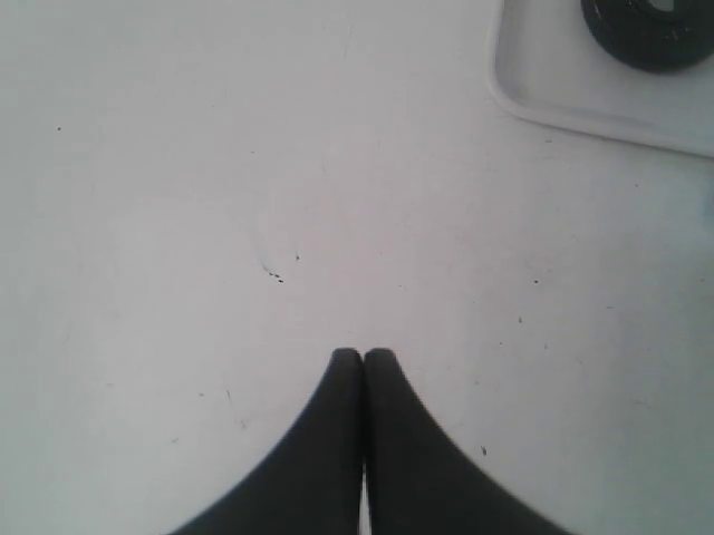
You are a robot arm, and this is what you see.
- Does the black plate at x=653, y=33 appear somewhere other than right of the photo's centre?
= no
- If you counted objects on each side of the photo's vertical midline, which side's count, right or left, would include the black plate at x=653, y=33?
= right
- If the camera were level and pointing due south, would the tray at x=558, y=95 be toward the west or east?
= west
